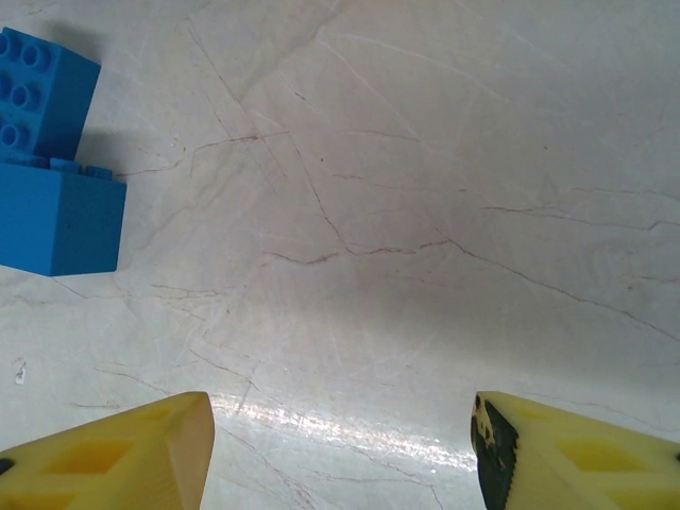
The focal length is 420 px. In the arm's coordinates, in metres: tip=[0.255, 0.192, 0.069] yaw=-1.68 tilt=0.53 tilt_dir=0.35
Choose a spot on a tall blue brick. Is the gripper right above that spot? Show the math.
Tall blue brick: pixel (48, 82)
Where the gripper would land: (382, 356)
Error right in the picture ≈ -0.127 m
Error up in the picture ≈ 0.106 m
Picture right, in the arm's axes = (cos(yaw), sin(yaw)) = (cos(-1.68), sin(-1.68)) = (-0.109, -0.994)
Picture up, in the arm's axes = (-sin(yaw), cos(yaw)) = (0.994, -0.109)
Move = error right × picture right + error up × picture up = -0.127 × (-0.109, -0.994) + 0.106 × (0.994, -0.109) = (0.119, 0.115) m
New position = tip + move = (0.255, 0.192) + (0.119, 0.115) = (0.374, 0.307) m
Length of the move = √(0.119² + 0.115²) = 0.165 m
Lined up (within 0.02 m)? 0.165 ≥ 0.02, so no
